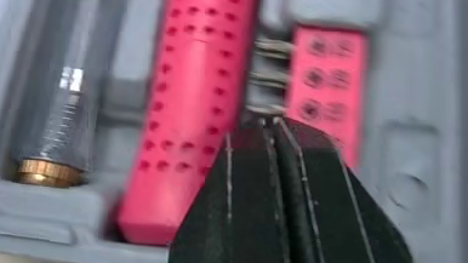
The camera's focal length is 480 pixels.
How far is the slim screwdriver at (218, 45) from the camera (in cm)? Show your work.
Real size: about 2.2 cm
Opposite edges: (161, 33), (249, 53)
Apparent size = sqrt((249 - 161)^2 + (53 - 33)^2) = 90 px
Depth = focal length * real size / apparent size = 480 * 2.2 / 90 = 11.7 cm
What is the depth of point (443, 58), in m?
0.118
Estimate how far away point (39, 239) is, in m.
0.092
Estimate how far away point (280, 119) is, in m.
0.100
